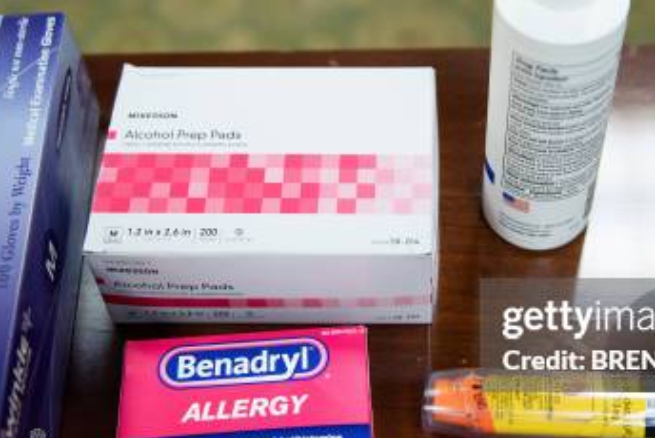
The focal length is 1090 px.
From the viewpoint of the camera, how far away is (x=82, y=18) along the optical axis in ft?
4.30

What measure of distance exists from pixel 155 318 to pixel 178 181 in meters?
0.09

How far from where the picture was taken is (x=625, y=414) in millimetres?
553

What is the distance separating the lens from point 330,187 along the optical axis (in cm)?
57

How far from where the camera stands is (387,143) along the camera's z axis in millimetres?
580

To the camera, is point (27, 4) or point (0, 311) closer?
point (0, 311)

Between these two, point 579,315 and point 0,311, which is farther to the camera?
point 579,315

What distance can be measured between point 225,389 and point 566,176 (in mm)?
209

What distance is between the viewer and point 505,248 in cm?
63

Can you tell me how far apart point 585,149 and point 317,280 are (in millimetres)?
155

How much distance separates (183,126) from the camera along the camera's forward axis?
1.96 ft

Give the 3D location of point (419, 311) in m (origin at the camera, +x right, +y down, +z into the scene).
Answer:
(0.05, 0.05, 0.60)

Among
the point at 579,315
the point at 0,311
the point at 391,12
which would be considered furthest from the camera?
the point at 391,12

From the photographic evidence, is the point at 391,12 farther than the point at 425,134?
Yes

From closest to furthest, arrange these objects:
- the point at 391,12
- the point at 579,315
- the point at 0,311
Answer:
the point at 0,311, the point at 579,315, the point at 391,12

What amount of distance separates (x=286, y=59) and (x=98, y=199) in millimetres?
187

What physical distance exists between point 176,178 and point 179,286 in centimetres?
6

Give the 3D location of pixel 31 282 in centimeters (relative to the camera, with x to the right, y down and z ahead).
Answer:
(-14, 3, 54)

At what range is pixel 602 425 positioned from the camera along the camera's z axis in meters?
0.55

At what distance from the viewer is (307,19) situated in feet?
4.23

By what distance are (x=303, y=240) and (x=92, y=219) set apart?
11 cm

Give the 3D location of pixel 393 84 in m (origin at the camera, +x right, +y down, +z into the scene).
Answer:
(0.04, -0.07, 0.60)

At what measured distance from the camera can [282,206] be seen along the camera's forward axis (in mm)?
562
